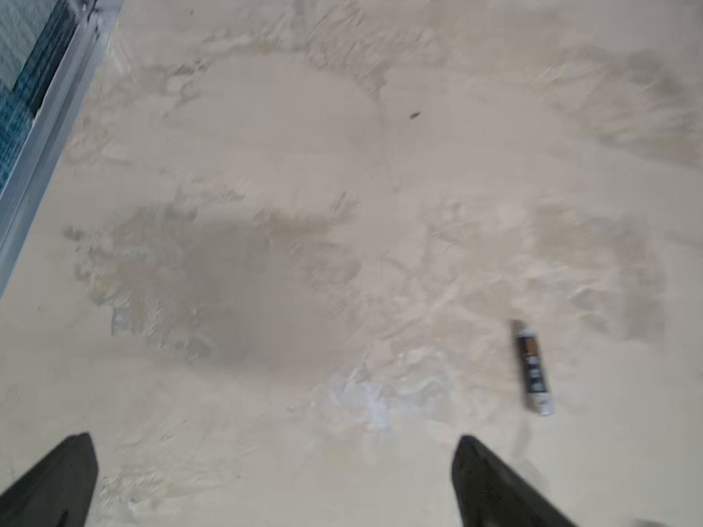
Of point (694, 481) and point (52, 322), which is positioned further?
point (694, 481)

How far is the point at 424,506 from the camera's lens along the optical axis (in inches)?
8.39

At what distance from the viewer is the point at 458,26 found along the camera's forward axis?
34.6 cm

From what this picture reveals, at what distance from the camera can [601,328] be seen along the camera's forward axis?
0.26 meters

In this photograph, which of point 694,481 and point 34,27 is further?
point 34,27

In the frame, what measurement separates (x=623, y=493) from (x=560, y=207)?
156 mm

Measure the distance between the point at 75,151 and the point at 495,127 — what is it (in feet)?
1.09

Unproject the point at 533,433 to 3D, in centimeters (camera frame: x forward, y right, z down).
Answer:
(23.4, 9.4, 8.5)

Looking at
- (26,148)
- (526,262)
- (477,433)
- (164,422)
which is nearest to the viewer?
(164,422)

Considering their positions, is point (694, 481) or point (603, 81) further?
point (603, 81)

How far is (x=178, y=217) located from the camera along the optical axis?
25.1 centimetres

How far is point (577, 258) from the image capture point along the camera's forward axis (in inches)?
10.86

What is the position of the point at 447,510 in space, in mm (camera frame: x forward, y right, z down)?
(214, 46, 118)

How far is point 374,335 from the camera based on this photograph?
24.1 centimetres

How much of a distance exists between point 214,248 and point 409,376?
0.15 metres

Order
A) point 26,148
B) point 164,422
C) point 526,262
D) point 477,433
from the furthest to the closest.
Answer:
1. point 26,148
2. point 526,262
3. point 477,433
4. point 164,422

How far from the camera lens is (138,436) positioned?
0.660 ft

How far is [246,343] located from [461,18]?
0.32 m

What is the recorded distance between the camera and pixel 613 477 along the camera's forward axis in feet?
0.76

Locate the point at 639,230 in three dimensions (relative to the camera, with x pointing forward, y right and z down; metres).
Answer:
(0.288, 0.179, -0.021)

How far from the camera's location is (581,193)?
0.965 feet

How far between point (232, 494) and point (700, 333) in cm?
28.0

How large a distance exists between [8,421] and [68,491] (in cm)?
18.6
